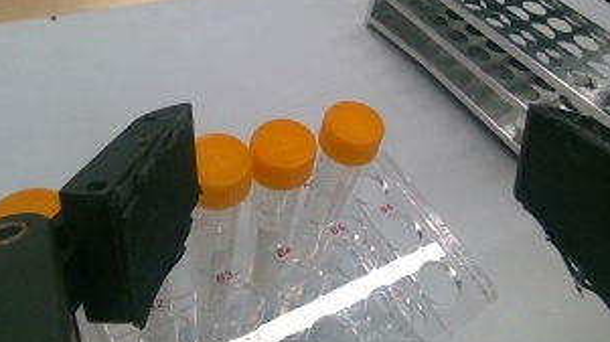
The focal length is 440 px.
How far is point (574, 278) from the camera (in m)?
0.257
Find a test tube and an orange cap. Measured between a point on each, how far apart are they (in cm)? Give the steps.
Test tube: at (351, 126), depth ≈ 14.5 cm
Orange cap: at (284, 148), depth ≈ 13.5 cm
Offset across the image ≈ 2.2 cm
Depth offset = 14.5 − 13.5 = 1.0 cm
Straight-line distance = √(offset across the image² + depth offset²) = √(2.2² + 1.0²) = 2.4 cm
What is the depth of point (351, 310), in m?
0.156
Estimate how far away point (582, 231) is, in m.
0.081
